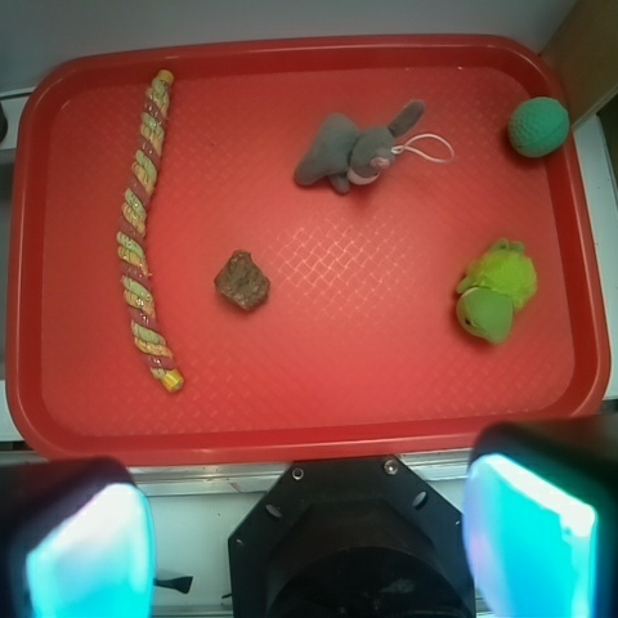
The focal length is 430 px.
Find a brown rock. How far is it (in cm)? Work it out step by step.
Position in the image: (241, 278)
Endpoints: (225, 264), (263, 303)
Size in pixels = sqrt((263 - 225)^2 + (303 - 264)^2) = 54 px
Physical size ≈ 3.4 cm
Depth = focal length * physical size / size in pixels = 430 * 3.4 / 54 = 27.1 cm
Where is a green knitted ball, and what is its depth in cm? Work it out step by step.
Position in the image: (537, 128)
Endpoints: (509, 127), (569, 127)
Size in pixels = 569 - 509 = 60 px
Physical size ≈ 4.2 cm
Depth = focal length * physical size / size in pixels = 430 * 4.2 / 60 = 30.1 cm
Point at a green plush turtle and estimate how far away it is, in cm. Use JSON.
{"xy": [493, 292], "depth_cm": 26.2}
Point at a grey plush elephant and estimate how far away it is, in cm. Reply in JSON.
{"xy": [357, 147], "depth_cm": 27.1}
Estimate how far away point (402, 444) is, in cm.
26.6
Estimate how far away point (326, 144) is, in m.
0.278
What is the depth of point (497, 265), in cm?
26.4
